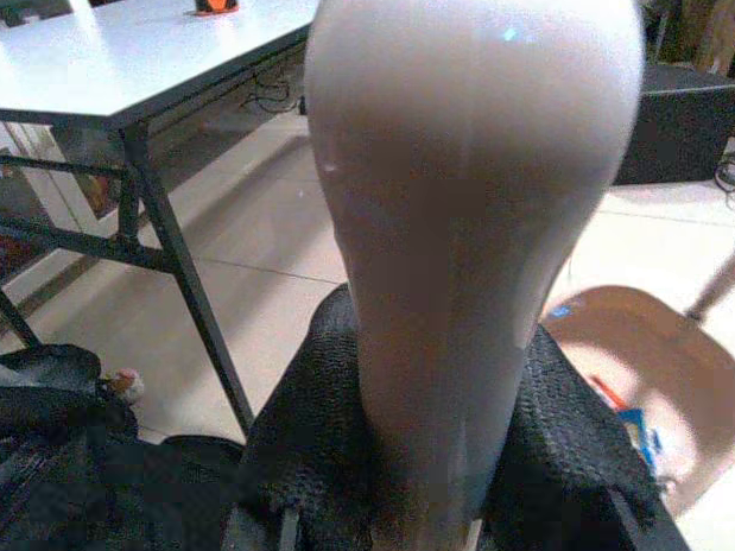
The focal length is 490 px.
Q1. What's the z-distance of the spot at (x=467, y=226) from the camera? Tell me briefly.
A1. Maybe 4.7 centimetres.

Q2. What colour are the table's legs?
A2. The table's legs are black.

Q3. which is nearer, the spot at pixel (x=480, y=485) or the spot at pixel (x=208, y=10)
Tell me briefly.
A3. The spot at pixel (x=480, y=485) is closer to the camera.

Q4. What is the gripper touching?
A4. A smooth, pale, rounded object

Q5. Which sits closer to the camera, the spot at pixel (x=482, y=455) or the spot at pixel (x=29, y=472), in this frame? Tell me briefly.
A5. Closer: the spot at pixel (x=482, y=455)

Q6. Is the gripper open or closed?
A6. It looks partly open, with its dark fingers around a thick object.

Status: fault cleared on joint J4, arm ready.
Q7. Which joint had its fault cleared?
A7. J4

